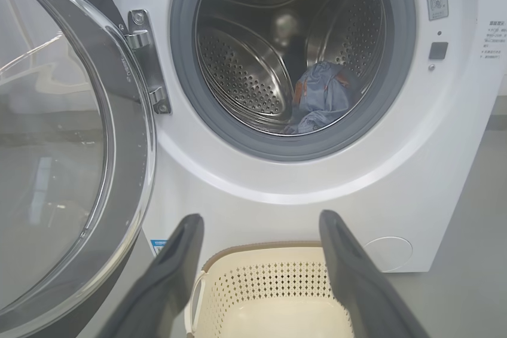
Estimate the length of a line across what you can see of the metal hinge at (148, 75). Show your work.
Real size ≈ 13.4 cm
Edge pixels: (133, 10), (158, 113)
Apparent size = √((158 - 133)² + (113 - 10)²) = 106 px
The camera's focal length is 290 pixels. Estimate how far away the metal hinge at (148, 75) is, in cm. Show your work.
Depth = focal length · real size / apparent size = 290 · 13.4 / 106 = 36.7 cm
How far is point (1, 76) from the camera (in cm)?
19.8
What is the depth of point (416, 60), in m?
0.384
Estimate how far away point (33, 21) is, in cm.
21.5
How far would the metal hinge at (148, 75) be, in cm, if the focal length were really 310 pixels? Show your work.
Depth = focal length · real size / apparent size = 310 · 13.4 / 106 = 39.2 cm
